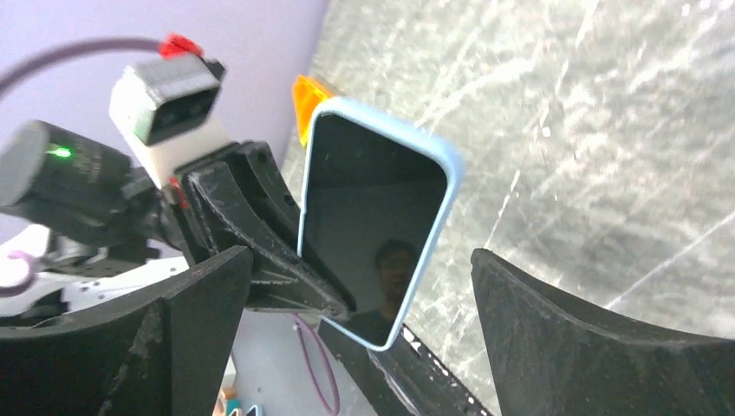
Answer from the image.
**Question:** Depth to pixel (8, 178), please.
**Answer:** Pixel (8, 178) has a depth from the camera of 21.4 cm.

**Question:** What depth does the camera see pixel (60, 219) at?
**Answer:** From the viewpoint of this photo, pixel (60, 219) is 22.7 cm away.

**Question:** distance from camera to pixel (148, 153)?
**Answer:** The distance between the lens and pixel (148, 153) is 20.6 cm.

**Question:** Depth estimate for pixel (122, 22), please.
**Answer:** Relative to the camera, pixel (122, 22) sits at a depth of 56.8 cm.

